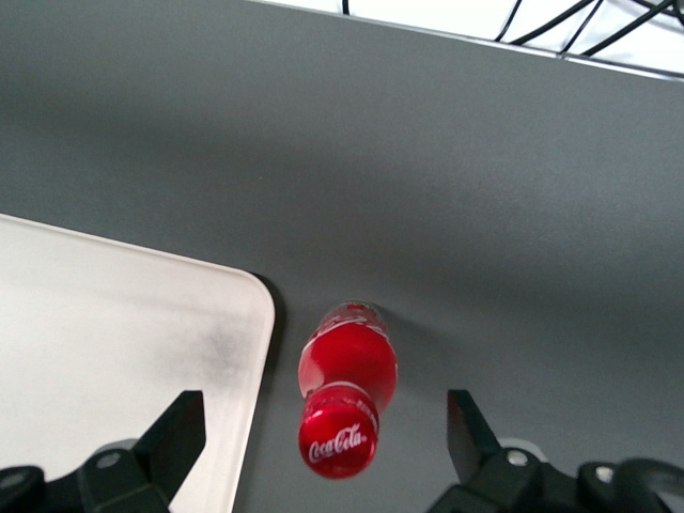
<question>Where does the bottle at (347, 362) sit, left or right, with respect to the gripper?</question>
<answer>The answer is right.</answer>
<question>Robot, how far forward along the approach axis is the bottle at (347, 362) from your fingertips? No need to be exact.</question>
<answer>2 cm.</answer>
